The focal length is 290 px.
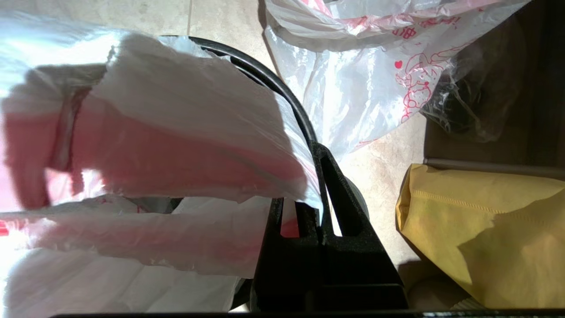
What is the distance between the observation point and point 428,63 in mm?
499

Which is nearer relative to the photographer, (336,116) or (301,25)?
(301,25)

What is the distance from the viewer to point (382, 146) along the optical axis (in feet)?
1.994

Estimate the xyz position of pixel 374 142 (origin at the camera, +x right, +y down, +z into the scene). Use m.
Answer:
(0.194, -0.038, 0.602)

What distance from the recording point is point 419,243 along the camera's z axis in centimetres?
58.6

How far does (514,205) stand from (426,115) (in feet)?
0.872

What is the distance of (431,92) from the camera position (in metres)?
0.531

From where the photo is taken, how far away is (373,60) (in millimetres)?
494

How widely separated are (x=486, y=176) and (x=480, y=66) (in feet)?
0.769

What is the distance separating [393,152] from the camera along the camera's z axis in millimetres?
616

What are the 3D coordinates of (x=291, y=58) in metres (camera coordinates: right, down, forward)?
(0.014, -0.179, 0.499)

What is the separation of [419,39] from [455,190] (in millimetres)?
269

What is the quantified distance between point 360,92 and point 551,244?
35.2cm

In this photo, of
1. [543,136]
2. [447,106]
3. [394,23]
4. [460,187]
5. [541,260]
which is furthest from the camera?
[543,136]

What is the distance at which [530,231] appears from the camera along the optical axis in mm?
413

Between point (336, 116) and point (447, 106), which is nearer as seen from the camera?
point (336, 116)

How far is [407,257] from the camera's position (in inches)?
25.25

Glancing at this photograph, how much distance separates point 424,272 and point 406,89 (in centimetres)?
42.4

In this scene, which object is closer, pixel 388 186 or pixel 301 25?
pixel 301 25

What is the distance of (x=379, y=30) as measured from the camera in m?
0.363

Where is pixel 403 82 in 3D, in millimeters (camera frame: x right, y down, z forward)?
(219, -142, 518)

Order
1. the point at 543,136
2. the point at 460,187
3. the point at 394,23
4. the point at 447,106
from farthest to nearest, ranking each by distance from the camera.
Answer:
the point at 543,136 > the point at 447,106 > the point at 460,187 > the point at 394,23

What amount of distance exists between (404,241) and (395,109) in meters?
0.304
